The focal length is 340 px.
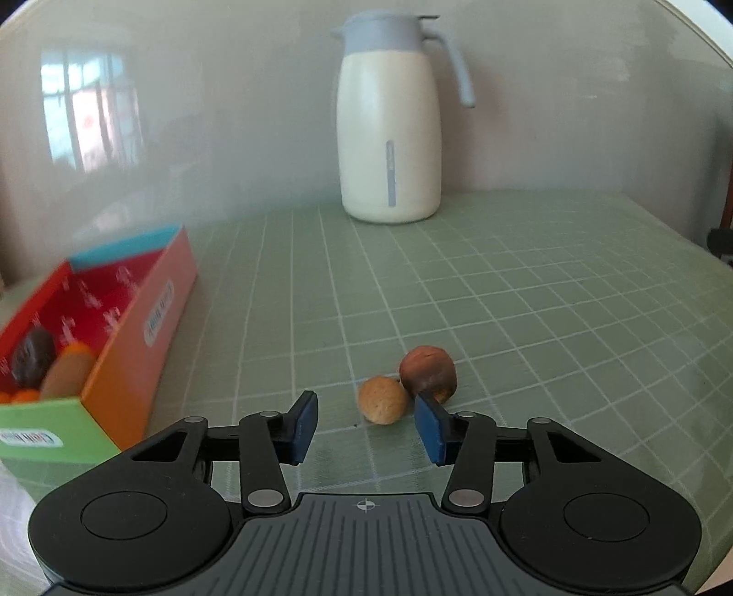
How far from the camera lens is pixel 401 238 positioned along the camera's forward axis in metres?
0.373

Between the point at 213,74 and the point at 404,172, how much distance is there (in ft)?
1.044

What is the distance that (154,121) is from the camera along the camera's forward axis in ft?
1.240

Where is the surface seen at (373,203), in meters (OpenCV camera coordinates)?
(0.007, -0.134, 0.391)

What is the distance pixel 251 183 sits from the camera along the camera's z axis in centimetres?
46.8

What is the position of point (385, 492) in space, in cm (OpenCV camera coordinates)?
(0.9, 8.2, 14.7)

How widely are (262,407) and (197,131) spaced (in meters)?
0.432

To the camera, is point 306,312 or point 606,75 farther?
point 606,75

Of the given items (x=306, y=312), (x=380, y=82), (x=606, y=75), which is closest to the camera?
(x=306, y=312)

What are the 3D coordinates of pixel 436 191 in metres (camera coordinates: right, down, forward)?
(0.088, -0.158, 0.407)

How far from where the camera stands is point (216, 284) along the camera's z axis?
1.040 feet

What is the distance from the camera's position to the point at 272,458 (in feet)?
0.248

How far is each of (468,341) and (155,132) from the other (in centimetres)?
51.2

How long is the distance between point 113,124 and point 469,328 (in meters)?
0.573

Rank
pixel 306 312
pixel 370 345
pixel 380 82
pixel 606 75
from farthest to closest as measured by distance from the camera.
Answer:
pixel 606 75, pixel 380 82, pixel 306 312, pixel 370 345

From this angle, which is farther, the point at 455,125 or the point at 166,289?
the point at 455,125

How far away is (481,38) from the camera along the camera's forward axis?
14.88 inches

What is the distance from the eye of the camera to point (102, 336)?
0.824 feet

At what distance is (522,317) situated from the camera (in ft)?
0.812

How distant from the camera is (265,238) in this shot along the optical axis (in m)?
0.398

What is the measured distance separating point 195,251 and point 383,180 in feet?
0.811

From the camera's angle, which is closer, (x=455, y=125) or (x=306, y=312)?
(x=306, y=312)

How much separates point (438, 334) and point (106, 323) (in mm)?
309
